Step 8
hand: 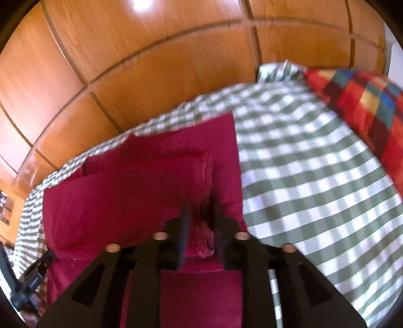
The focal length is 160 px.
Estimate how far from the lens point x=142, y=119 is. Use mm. ~346 millimeters
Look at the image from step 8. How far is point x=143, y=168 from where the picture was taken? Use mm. ~157 millimeters
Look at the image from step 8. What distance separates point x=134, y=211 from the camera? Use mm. ~131 millimeters
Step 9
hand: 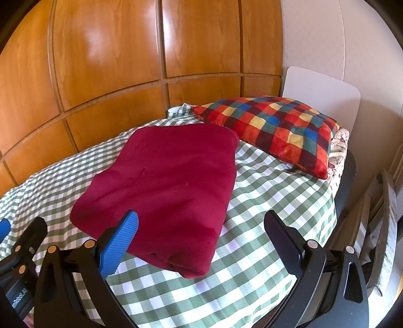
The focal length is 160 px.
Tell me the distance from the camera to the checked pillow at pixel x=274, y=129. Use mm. ~341 millimeters
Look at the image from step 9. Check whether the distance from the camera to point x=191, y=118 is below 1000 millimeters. yes
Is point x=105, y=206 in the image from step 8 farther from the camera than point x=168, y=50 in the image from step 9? no
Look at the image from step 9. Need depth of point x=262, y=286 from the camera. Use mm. ~129 millimeters
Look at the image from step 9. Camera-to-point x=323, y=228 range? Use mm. ~188 millimeters
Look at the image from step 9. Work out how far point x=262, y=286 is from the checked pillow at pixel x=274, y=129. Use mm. ~332 millimeters
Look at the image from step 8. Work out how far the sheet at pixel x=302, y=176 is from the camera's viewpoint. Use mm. ~142 millimeters
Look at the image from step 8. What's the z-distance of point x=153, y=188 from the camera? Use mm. ~141 millimeters
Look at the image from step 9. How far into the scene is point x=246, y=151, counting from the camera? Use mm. ~347 millimeters
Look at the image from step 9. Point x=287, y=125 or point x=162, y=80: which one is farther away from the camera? point x=162, y=80
